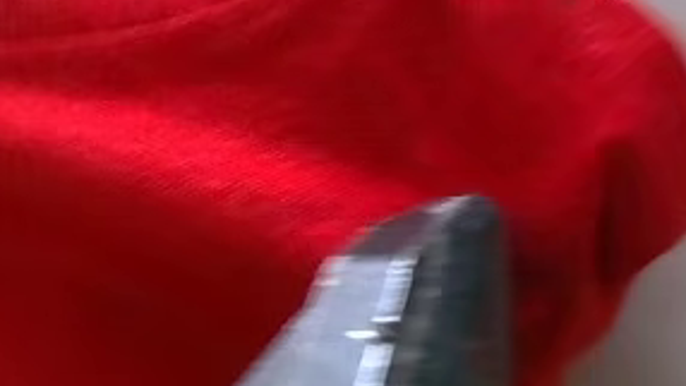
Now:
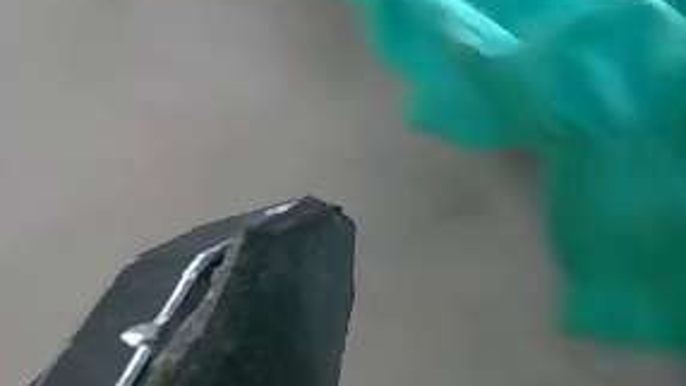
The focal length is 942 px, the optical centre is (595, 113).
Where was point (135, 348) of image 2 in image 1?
on the gripper
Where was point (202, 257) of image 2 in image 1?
on the gripper
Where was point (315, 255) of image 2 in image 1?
on the gripper
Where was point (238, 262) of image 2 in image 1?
on the gripper
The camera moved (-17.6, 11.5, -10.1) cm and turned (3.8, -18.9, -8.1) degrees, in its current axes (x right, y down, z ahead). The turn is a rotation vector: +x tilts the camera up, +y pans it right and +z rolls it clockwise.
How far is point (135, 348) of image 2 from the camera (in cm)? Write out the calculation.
Match in image 1: it moves with the camera, so can't triangulate
Depth: about 6.5 cm
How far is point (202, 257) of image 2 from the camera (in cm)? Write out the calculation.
Match in image 1: it moves with the camera, so can't triangulate
Depth: about 7.6 cm
